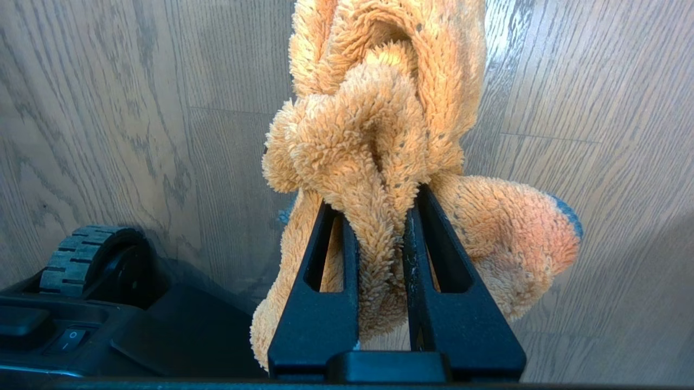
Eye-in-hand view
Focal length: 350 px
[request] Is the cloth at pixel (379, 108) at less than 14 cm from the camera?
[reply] Yes
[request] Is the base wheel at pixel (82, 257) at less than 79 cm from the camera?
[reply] Yes
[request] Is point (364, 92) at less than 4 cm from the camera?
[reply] No
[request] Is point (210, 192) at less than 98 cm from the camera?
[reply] Yes
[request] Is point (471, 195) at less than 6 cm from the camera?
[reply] No
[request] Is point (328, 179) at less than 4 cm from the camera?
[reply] No
